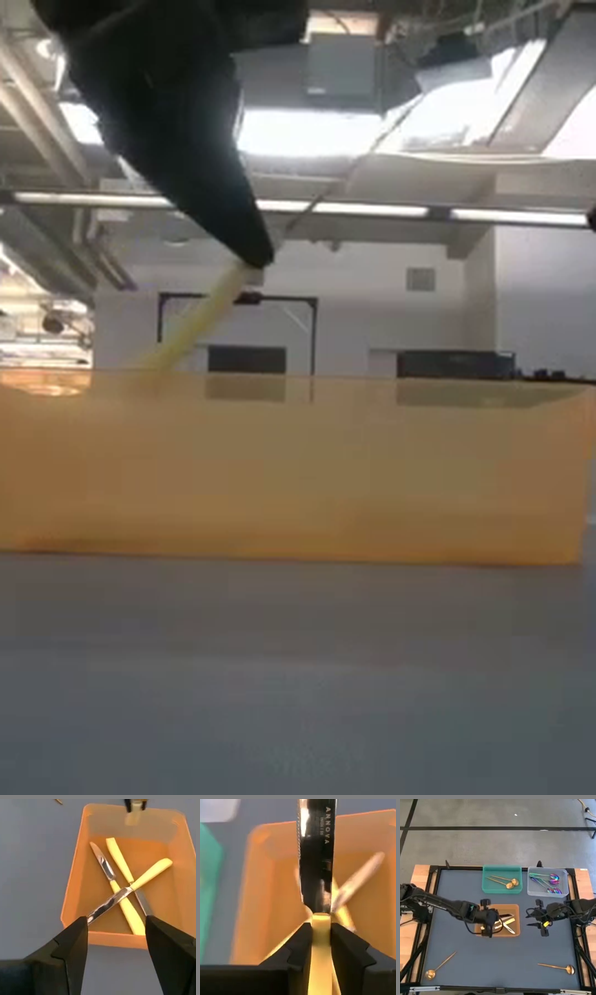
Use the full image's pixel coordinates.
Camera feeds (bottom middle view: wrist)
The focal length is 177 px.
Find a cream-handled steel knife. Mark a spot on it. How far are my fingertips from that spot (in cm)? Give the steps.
Where the fingertips would meet: pixel (319, 929), depth ≈ 11.0 cm
Cream-handled steel knife: pixel (315, 880), depth ≈ 9.5 cm
Ahead = object depth - fingertip depth = 9.5 - 11.0 = -1.5 cm
Right of the fingertips ≈ -0.4 cm
Down from the fingertips ≈ -2.9 cm
Straight-line distance = sqrt(ahead^2 + right^2 + down^2) = sqrt((-1.5)^2 + (-0.4)^2 + (-2.9)^2) = 3.3 cm
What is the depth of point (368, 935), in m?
0.222
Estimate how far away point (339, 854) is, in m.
0.258
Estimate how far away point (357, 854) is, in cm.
25.1
